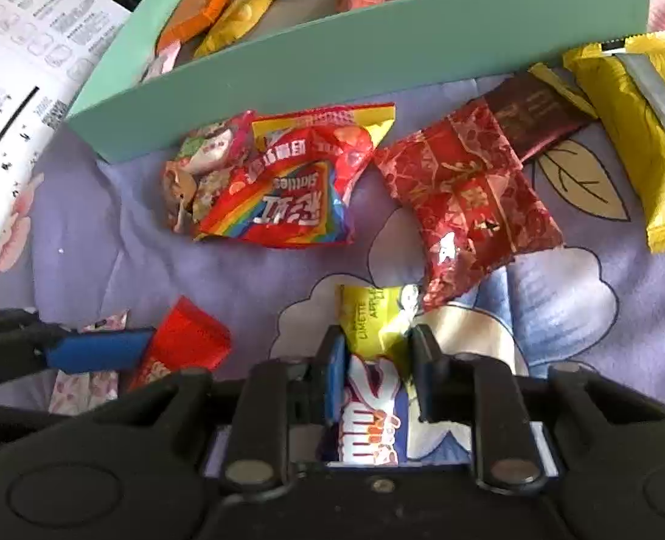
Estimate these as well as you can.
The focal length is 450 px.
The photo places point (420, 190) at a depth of 18.8 cm.
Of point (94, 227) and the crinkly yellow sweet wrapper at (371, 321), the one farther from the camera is point (94, 227).
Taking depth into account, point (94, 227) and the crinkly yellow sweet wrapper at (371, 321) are 25.1 cm apart.
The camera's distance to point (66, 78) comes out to 54.0 cm.
